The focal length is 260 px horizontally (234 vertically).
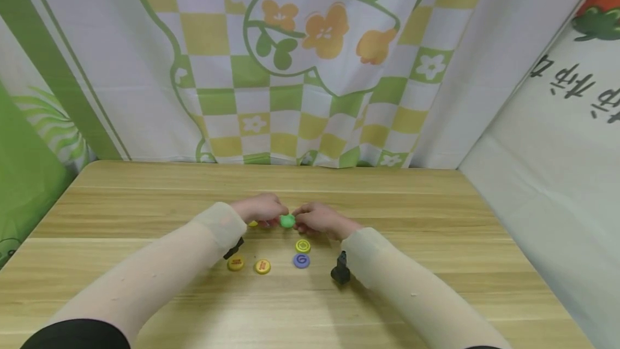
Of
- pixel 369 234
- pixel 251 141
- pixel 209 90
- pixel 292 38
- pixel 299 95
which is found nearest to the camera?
pixel 369 234

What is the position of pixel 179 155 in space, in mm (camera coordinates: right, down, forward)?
(-345, -55, 678)

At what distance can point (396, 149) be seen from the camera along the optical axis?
2.297ft

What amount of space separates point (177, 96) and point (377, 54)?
0.401 m

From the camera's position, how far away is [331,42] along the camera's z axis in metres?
0.489

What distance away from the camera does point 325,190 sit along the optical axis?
66.3 cm

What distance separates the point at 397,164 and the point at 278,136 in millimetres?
341

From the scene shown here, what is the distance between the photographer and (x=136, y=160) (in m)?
0.668

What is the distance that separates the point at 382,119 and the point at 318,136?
160 millimetres

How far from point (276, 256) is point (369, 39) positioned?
0.471m

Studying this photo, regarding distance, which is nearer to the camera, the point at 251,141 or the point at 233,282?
the point at 233,282

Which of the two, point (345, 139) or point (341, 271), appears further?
point (345, 139)

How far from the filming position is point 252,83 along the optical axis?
52.6cm

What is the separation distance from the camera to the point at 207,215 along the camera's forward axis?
0.383 meters

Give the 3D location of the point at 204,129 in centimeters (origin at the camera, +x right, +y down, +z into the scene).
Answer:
(-24.5, -11.5, 60.1)

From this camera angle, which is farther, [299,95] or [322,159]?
[322,159]

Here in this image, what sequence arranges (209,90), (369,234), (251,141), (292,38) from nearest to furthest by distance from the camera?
(369,234) < (292,38) < (209,90) < (251,141)

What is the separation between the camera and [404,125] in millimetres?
640

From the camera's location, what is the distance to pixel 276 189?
25.31 inches

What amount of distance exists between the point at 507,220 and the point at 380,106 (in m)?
0.416

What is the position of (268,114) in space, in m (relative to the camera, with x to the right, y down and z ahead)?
(-0.097, -0.155, 0.603)

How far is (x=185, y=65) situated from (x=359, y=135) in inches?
17.21

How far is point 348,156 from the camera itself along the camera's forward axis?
717mm
